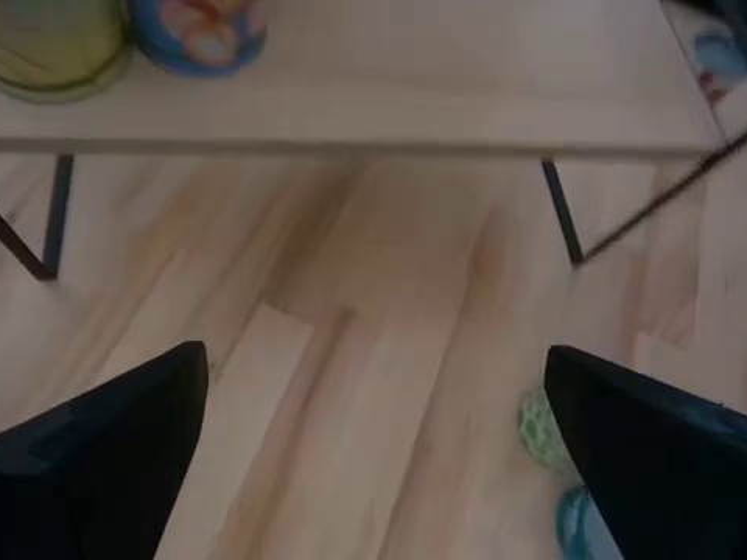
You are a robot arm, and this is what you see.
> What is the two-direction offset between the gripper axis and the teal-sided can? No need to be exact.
I'd say 7 centimetres left and 8 centimetres up.
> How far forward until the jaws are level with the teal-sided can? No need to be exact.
15 centimetres along the approach axis.
